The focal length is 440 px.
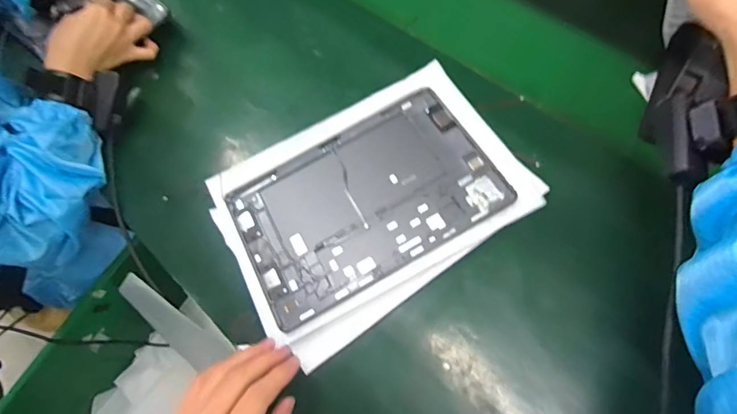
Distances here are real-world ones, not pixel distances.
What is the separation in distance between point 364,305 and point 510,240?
150 millimetres

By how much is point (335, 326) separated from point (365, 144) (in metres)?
0.192

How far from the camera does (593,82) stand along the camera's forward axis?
483 millimetres

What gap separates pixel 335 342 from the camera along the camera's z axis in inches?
15.94

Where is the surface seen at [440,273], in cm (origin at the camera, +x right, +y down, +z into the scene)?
(6.7, 6.2, 41.3)

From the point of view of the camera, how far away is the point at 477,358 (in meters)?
0.380

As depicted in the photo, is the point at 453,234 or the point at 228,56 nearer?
the point at 453,234

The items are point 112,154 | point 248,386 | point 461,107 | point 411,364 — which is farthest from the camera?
point 112,154

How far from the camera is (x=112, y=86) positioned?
0.510 meters

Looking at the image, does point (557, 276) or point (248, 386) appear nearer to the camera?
point (248, 386)

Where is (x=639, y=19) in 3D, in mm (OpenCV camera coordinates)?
(320, -222, 522)

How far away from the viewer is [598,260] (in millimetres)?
393

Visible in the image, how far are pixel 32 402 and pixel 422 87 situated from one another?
66.1 cm

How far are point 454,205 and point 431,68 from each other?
167 millimetres

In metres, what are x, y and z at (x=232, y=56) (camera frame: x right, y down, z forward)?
(-0.175, -0.195, 0.571)

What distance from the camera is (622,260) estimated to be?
38.6cm

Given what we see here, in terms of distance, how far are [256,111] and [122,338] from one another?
438mm

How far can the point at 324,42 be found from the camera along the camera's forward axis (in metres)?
0.567

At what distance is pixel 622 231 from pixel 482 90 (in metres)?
0.203

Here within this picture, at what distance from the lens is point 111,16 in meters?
0.524

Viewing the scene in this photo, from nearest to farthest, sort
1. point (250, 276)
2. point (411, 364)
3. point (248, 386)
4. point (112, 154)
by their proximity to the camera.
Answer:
1. point (248, 386)
2. point (411, 364)
3. point (250, 276)
4. point (112, 154)

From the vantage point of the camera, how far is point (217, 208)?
469 mm

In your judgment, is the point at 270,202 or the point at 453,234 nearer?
the point at 453,234
